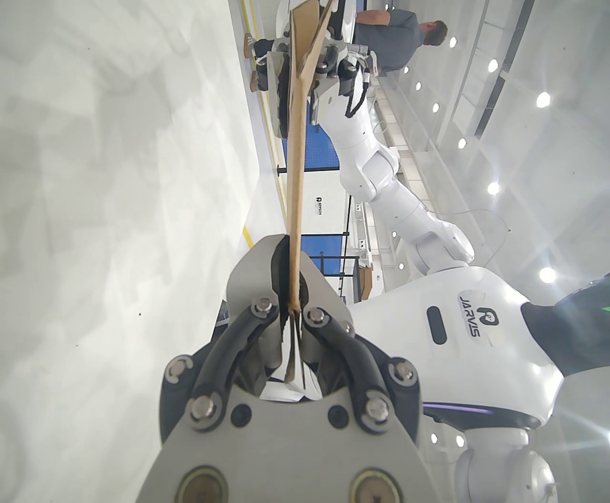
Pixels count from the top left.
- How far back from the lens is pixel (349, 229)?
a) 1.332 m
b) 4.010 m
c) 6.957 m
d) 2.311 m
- b
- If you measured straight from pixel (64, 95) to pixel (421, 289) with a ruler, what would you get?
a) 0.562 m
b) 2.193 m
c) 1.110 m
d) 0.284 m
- a
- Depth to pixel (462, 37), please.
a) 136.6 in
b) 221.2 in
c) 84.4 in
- a
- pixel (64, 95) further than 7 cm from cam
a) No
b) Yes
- b
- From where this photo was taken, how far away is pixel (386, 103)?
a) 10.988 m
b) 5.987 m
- b
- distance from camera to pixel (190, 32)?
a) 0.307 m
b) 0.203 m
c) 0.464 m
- a
